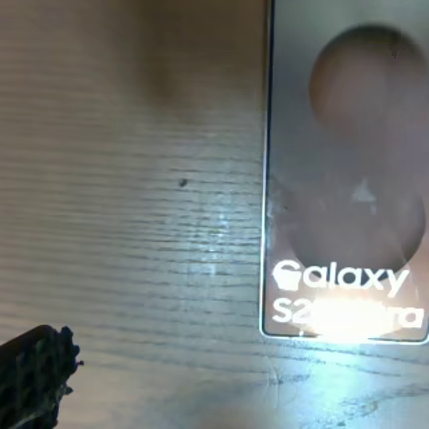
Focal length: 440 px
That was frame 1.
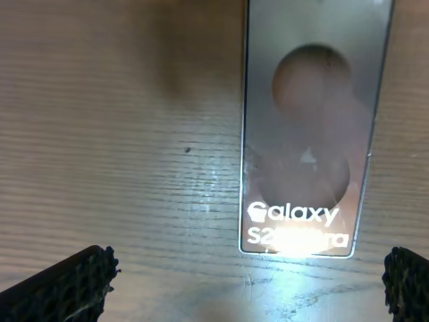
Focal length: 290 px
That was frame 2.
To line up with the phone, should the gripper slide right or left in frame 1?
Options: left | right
right

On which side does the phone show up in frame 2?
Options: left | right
right

